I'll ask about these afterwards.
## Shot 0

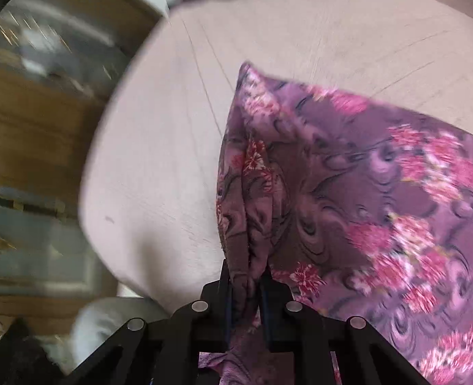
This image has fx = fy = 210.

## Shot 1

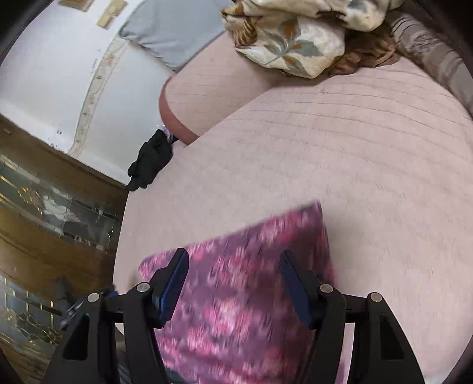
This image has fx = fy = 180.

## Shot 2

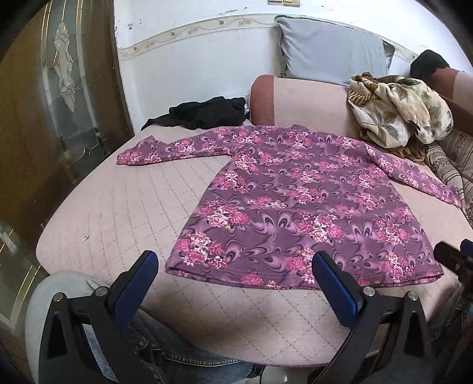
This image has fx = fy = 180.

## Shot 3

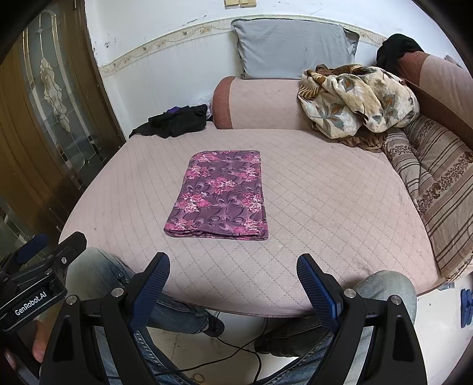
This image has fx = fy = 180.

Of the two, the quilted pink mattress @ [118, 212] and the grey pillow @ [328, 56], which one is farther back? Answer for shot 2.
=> I think the grey pillow.
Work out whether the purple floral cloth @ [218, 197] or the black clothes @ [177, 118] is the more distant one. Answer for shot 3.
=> The black clothes, I'd say.
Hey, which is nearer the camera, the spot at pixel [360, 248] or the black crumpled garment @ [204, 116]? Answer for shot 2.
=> Going with the spot at pixel [360, 248].
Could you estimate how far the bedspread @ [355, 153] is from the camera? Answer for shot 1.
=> It's 0.219 metres away.
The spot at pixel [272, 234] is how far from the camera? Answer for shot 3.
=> Depth: 0.386 metres.
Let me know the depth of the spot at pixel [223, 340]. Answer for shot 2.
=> It's 0.156 metres away.
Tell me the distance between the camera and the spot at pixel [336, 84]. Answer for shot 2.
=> About 0.618 metres from the camera.
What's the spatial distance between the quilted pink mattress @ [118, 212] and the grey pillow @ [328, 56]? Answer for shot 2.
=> It comes to 0.975 metres.
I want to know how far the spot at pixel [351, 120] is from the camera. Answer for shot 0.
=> Estimated at 0.160 metres.
